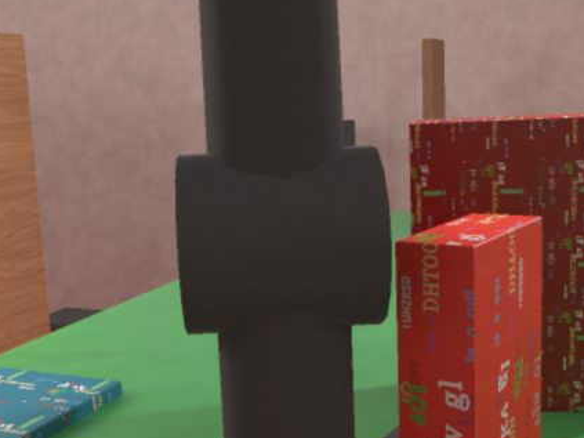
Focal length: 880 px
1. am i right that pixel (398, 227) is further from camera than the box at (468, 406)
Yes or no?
Yes
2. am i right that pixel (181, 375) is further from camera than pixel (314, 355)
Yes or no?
Yes
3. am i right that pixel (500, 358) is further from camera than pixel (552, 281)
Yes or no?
No
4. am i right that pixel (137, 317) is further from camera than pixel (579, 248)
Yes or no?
Yes
